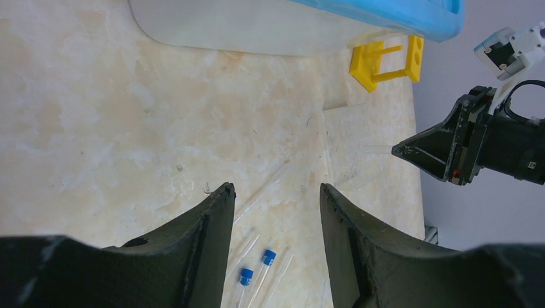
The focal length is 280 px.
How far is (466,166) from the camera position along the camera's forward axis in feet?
0.962

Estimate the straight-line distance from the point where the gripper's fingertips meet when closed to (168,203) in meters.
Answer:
0.162

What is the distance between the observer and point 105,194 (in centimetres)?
23.2

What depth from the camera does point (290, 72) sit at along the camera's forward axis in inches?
15.28

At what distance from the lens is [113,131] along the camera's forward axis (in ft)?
0.776

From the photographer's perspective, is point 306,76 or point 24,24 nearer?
point 24,24

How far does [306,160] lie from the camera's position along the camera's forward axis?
1.345 feet

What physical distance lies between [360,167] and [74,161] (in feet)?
1.420

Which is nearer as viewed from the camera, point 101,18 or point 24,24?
point 24,24

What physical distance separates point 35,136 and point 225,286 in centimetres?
23.1

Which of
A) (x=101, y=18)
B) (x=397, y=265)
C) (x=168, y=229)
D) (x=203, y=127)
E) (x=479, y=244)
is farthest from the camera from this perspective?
(x=479, y=244)

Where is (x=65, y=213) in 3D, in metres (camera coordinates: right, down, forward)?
(-0.165, 0.046, 0.214)

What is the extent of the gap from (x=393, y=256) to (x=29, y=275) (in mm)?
58

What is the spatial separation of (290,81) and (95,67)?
0.772 ft

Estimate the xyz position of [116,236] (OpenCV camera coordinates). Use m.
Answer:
(-0.139, 0.071, 0.238)

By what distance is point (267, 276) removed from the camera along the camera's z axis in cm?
35.5

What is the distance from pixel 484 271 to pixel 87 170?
261 mm

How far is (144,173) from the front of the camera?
25.4 centimetres

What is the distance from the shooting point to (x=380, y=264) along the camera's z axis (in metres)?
0.063

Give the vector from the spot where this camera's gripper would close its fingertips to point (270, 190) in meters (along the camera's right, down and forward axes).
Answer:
(-0.009, 0.028, 0.211)

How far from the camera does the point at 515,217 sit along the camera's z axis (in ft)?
2.171

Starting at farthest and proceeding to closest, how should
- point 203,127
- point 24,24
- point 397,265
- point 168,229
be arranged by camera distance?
point 203,127 → point 24,24 → point 168,229 → point 397,265

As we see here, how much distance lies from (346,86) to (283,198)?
9.33 inches

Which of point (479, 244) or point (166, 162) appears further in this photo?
point (479, 244)

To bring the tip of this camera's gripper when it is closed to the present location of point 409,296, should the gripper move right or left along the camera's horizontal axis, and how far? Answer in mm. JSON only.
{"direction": "right", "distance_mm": 27}

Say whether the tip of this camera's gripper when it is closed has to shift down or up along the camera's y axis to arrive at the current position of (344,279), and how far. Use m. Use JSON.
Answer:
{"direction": "down", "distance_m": 0.023}

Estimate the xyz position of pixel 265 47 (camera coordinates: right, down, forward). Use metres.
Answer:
(-0.013, -0.120, 0.312)
